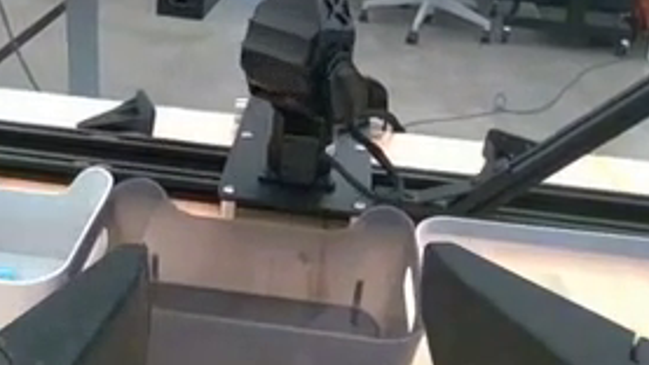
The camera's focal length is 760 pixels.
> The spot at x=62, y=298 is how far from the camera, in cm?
8
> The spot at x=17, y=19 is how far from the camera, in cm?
322
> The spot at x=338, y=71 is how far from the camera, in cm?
59
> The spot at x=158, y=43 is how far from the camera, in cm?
324
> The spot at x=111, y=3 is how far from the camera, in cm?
366
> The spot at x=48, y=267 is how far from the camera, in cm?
53
